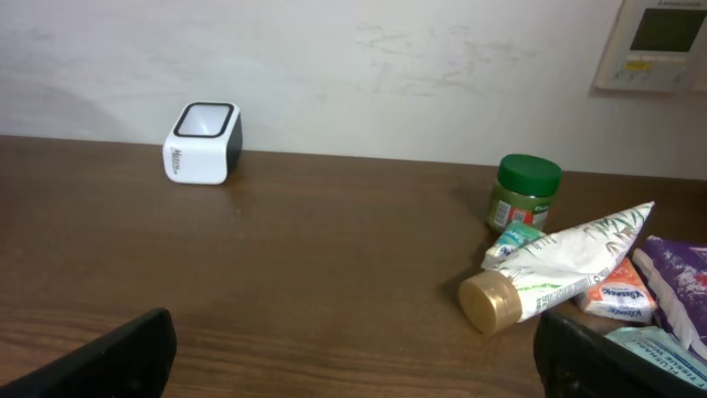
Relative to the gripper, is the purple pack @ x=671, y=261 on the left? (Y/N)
N
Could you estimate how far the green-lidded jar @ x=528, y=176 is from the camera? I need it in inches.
15.4 inches
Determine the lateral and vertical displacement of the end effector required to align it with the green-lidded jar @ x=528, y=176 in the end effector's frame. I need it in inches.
right: 7.6 inches and down: 2.7 inches
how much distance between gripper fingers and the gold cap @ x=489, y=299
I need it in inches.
8.8 inches
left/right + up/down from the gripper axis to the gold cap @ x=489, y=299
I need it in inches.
right: 4.3 inches and down: 4.7 inches
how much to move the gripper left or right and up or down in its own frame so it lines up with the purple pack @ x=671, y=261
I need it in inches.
right: 11.3 inches and down: 4.5 inches
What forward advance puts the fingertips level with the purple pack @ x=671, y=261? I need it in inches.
7.8 inches
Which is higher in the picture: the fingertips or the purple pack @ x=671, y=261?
the purple pack @ x=671, y=261
